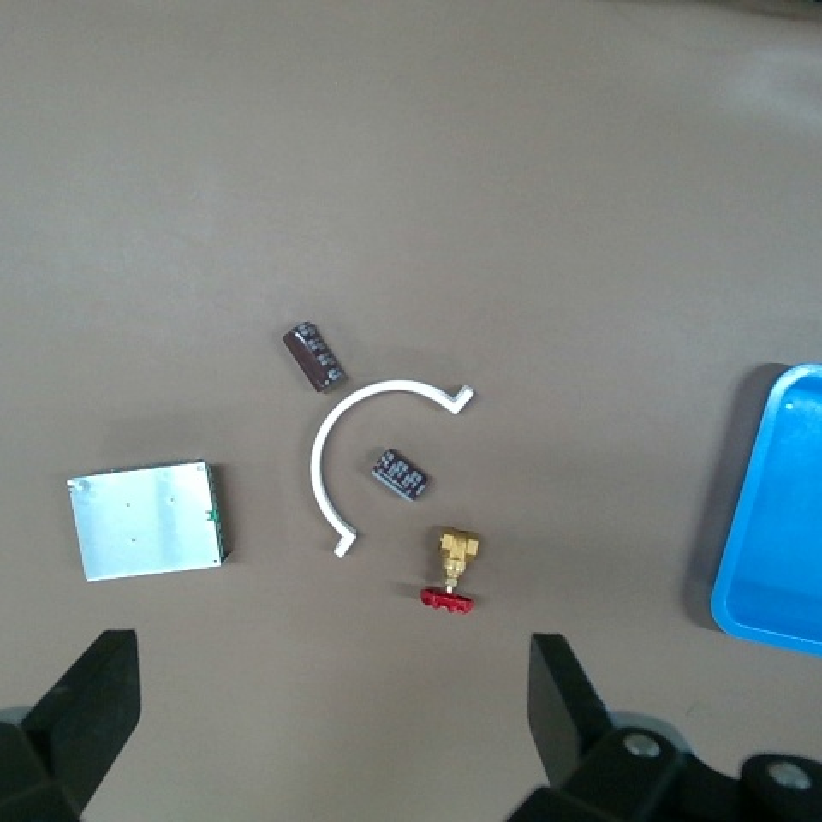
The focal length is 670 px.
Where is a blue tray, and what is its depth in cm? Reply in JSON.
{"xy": [817, 577], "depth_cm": 64.0}
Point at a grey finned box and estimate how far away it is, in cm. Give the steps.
Pixel: (148, 521)
Edge pixels: (78, 529), (217, 513)
Size in the image = √((217 − 78)² + (529 − 513)²) = 140 px
Actual size ≈ 13.0 cm
Distance = focal length × actual size ÷ size in the image = 670 × 13.0 ÷ 140 = 62.2 cm
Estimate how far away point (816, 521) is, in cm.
63.5
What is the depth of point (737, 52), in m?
0.594
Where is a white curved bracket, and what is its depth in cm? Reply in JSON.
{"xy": [391, 386], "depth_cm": 61.8}
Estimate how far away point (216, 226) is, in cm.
61.6
